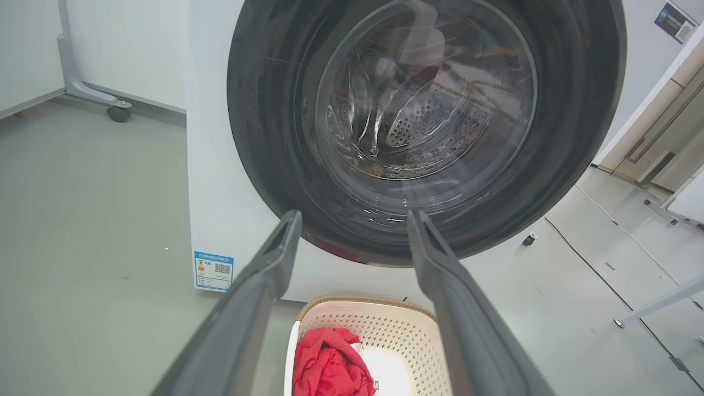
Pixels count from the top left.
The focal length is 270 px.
1. how far away is the surface at (574, 232) from the surface at (154, 325)
a. 70.0 centimeters b. 115.5 centimeters c. 190.4 centimeters
c
2. depth of the surface at (292, 49)
a. 98.5 centimeters b. 27.9 centimeters c. 64.7 centimeters d. 42.5 centimeters
b
3. between the surface at (102, 30) and the surface at (305, 60) which is further from camera
a. the surface at (102, 30) b. the surface at (305, 60)
a
4. Is the surface at (574, 232) located more distant from the camera compared to the surface at (83, 119)?
a. No b. Yes
b
5. Which of the two, the surface at (154, 325) or the surface at (78, 210), is further from the camera?
a. the surface at (154, 325) b. the surface at (78, 210)
b
